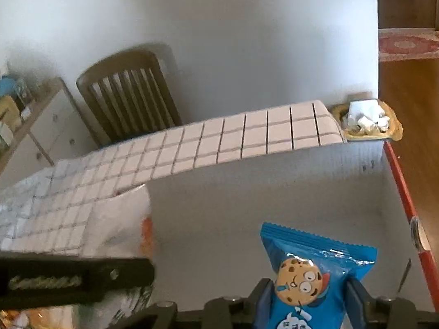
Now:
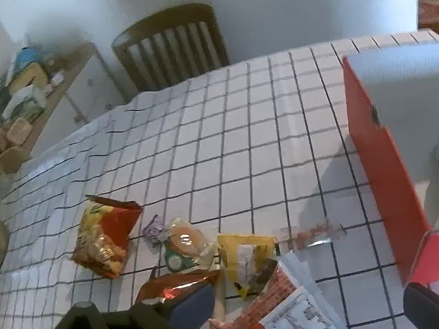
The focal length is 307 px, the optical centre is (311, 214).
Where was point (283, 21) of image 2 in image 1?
[233, 66]
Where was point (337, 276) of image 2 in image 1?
out of view
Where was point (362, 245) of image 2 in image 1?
out of view
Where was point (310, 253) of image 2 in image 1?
out of view
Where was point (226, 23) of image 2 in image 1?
[178, 66]
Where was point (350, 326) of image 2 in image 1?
out of view
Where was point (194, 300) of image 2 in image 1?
on the gripper
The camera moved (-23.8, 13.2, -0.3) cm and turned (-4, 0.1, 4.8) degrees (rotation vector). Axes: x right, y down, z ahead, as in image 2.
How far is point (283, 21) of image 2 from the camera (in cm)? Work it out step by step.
Same point in image 1: (233, 66)
Lens distortion: too large to triangulate
Depth by eye ≈ 99.7 cm
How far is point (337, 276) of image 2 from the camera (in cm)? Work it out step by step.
Same point in image 1: out of view, so can't triangulate
Depth by eye ≈ 27.5 cm
